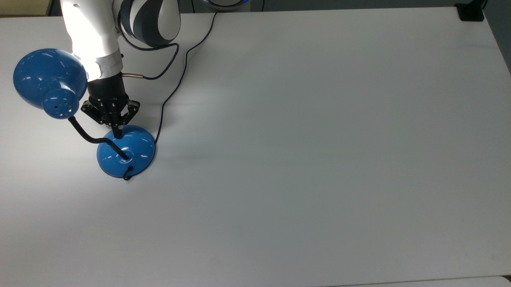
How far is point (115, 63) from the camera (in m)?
0.715
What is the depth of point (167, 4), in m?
0.669
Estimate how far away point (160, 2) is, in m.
0.661
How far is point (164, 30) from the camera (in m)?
0.680
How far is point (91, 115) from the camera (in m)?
0.807
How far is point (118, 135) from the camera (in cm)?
85.3
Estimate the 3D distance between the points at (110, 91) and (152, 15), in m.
0.191
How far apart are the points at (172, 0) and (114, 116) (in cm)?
29.7
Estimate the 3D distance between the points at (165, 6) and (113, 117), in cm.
28.7
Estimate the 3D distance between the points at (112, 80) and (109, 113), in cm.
10.3
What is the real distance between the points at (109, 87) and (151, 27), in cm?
16.5
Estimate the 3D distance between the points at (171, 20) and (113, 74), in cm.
16.4
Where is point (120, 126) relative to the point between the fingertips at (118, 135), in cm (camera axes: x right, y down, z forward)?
1.5, -1.9, -2.5
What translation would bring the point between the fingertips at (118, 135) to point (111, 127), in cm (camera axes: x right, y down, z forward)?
-0.4, -1.8, -3.1
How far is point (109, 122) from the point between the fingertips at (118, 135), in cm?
5.1
